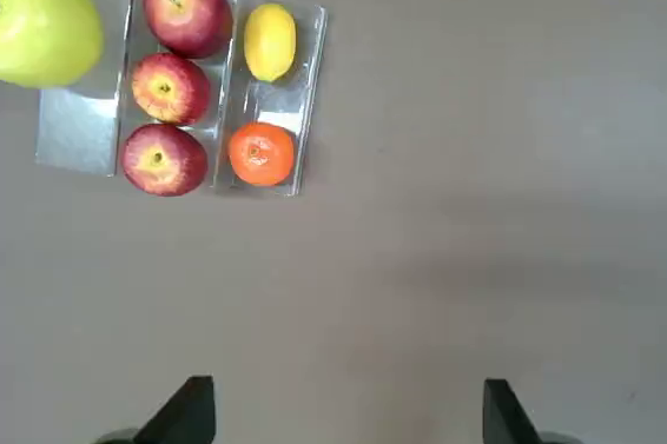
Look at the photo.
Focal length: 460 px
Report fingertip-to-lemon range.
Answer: 44.9 centimeters
